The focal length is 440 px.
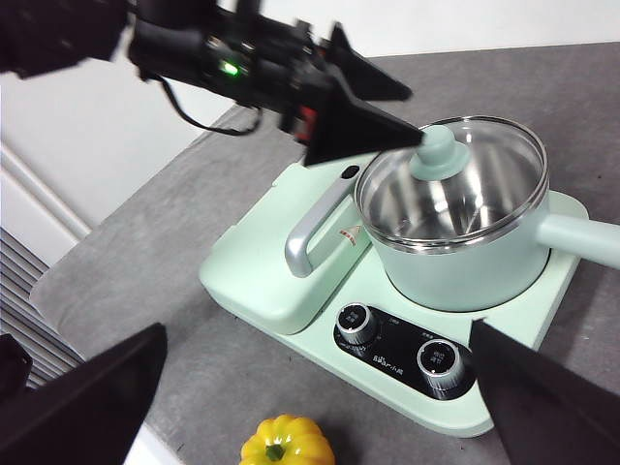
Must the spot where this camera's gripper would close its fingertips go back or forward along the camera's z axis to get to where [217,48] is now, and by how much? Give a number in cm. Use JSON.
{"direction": "forward", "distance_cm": 16.8}

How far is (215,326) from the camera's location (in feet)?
1.847

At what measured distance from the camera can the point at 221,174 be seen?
83.8cm

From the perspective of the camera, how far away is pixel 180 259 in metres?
0.698

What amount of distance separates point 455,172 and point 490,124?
69 mm

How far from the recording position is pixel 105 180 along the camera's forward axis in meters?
1.490

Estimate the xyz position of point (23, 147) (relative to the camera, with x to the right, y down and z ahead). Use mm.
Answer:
(-876, -249, 1307)

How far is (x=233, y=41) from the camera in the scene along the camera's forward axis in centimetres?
29.0

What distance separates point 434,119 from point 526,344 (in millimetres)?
439

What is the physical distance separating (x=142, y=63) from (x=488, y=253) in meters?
0.282

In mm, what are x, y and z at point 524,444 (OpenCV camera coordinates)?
(45, 46, 95)

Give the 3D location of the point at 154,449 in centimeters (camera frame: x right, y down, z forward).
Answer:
(-17.5, 23.5, 47.2)

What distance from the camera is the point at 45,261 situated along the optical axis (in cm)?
144.4

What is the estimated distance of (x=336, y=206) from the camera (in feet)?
1.462

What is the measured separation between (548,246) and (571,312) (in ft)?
0.346

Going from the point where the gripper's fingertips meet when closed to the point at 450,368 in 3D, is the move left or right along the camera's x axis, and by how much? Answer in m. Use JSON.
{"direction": "right", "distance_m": 0.100}

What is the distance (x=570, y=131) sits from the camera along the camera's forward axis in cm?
55.6

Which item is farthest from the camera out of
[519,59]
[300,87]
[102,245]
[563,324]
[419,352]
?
[102,245]

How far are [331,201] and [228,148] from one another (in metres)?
0.527

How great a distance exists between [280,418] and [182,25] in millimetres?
324

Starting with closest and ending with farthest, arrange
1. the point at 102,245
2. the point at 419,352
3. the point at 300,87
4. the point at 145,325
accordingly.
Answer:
the point at 300,87
the point at 419,352
the point at 145,325
the point at 102,245

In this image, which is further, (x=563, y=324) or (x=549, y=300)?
(x=563, y=324)

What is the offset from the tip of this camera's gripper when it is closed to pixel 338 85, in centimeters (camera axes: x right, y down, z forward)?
(1.3, -12.6, 16.5)

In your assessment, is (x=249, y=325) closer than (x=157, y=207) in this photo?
Yes

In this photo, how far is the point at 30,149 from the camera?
132.0 cm

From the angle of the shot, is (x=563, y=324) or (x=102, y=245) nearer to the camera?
(x=563, y=324)

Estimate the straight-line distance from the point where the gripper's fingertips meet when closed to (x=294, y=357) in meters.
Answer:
0.376
